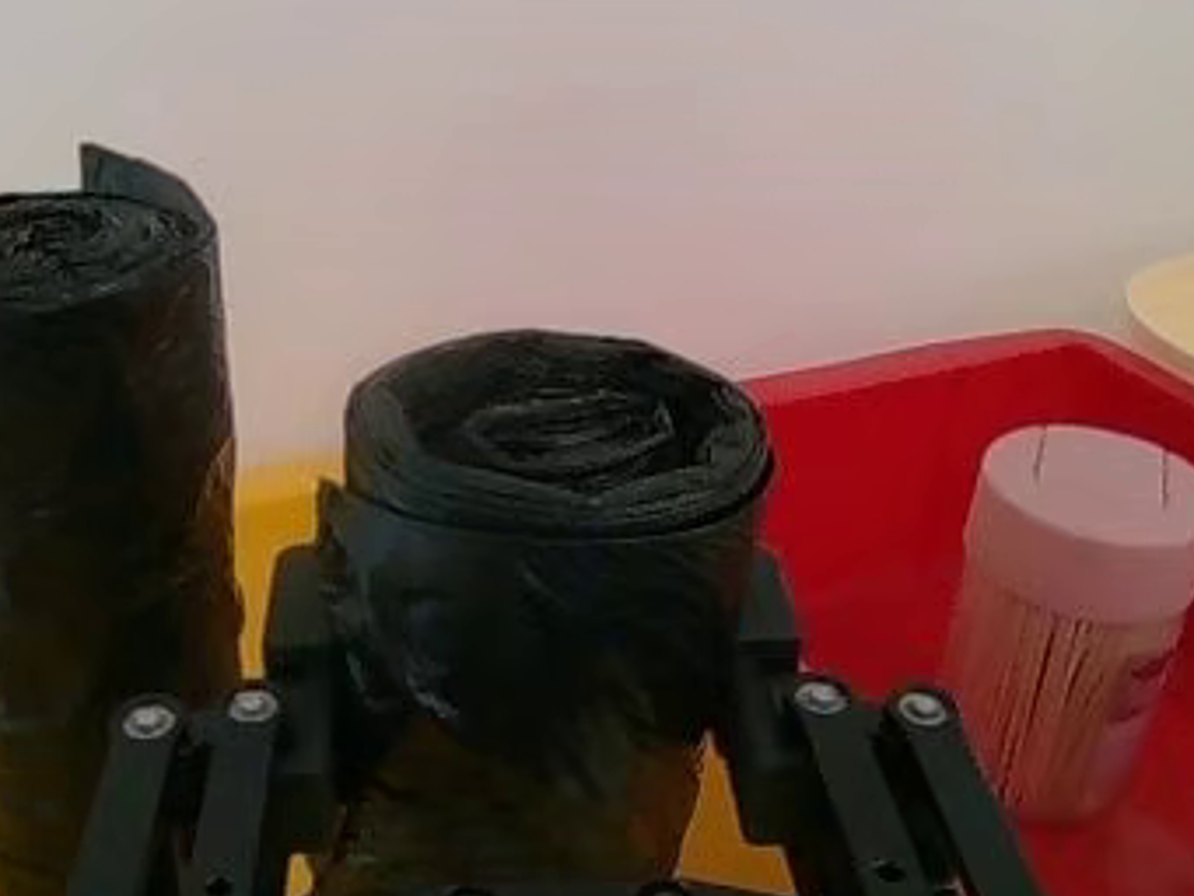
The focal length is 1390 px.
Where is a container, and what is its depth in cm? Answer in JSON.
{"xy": [1087, 526], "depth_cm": 28.5}
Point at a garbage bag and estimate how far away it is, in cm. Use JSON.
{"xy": [540, 516], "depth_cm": 14.4}
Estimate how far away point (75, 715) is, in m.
0.20
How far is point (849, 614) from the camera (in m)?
0.39
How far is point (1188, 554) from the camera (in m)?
0.28
